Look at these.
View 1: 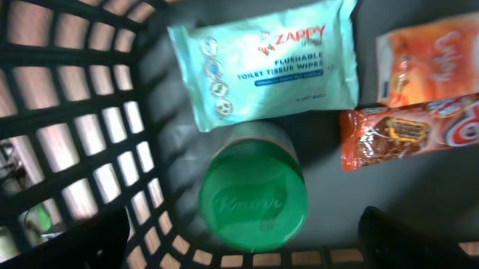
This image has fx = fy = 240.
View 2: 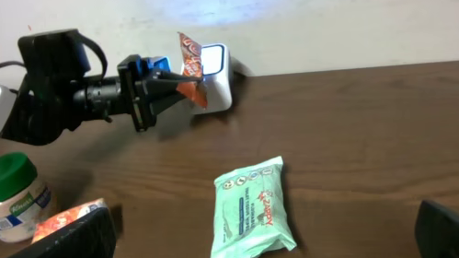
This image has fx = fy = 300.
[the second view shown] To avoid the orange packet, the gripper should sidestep right.
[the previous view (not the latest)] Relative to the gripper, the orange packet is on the right.
